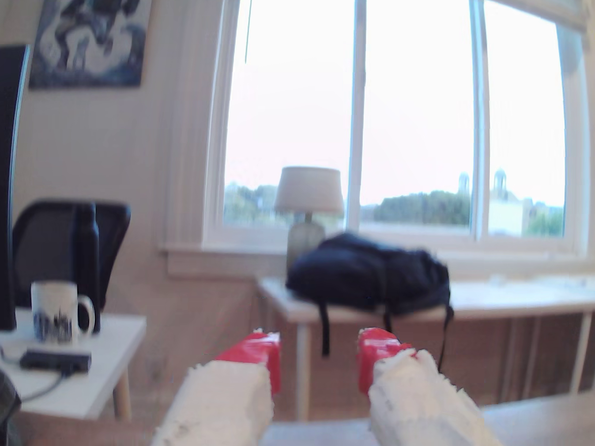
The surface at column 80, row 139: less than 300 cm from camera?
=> yes
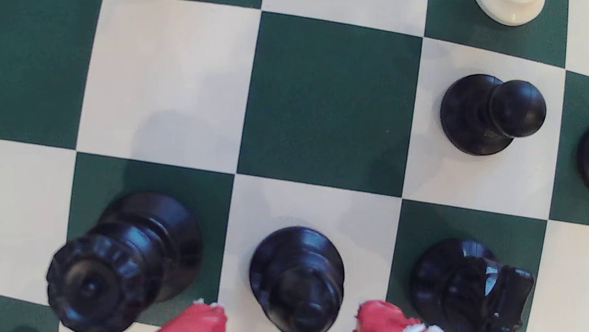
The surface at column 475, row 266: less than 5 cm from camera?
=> no
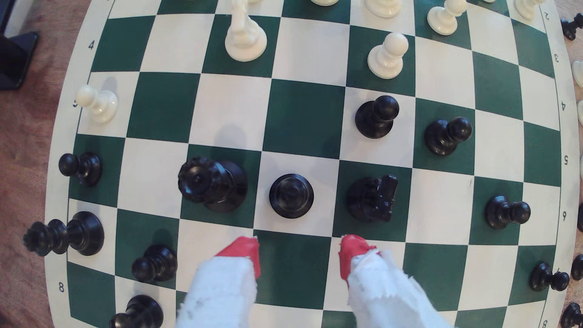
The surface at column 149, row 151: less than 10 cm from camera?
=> no
